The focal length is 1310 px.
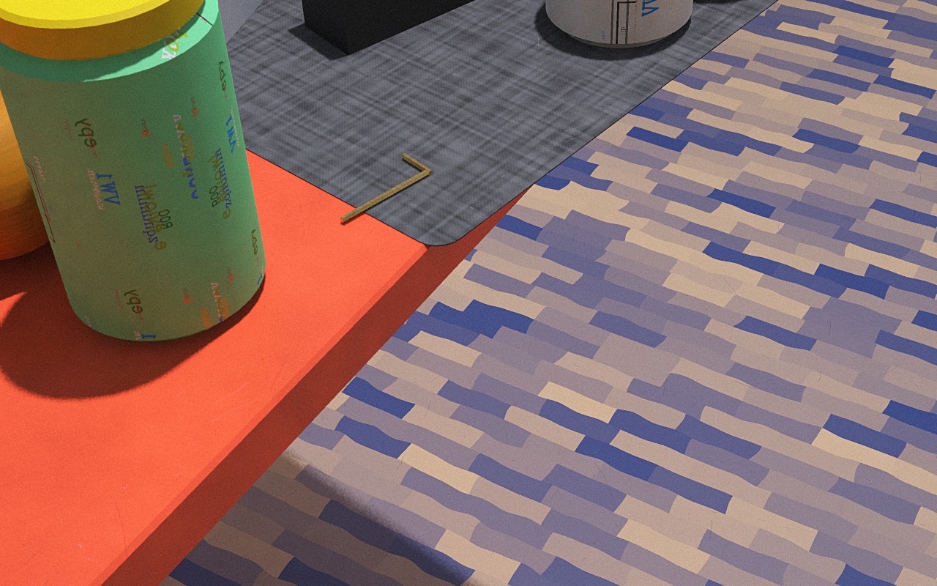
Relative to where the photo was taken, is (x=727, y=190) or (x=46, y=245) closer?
(x=46, y=245)

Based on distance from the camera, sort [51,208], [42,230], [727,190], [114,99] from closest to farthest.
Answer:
1. [114,99]
2. [51,208]
3. [42,230]
4. [727,190]

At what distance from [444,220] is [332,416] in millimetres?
1008

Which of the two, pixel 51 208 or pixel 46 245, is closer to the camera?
pixel 51 208

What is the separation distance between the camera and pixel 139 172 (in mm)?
456

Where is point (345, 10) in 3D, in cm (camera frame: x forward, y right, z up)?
(65.4, -6.2, 14.1)

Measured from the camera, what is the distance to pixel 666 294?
1.683 meters

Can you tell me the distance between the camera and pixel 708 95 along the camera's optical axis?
2.024m

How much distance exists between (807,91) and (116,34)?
1.735 meters

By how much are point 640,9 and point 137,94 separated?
0.294 metres

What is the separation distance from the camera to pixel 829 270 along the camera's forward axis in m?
1.705

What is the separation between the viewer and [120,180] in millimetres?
456

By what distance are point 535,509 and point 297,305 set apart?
941 millimetres

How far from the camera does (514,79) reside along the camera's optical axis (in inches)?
25.46

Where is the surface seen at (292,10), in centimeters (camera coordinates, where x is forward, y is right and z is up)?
(70.7, -9.5, 15.3)

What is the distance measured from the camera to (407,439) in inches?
59.60

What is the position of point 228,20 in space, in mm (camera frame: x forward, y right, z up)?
(682, -126, 142)

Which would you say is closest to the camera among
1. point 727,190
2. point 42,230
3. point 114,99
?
point 114,99

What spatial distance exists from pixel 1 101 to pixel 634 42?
305 mm

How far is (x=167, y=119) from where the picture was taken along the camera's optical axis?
44.9 centimetres

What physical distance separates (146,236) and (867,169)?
1560mm

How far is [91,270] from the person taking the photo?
0.487 metres

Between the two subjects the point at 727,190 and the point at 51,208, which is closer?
the point at 51,208
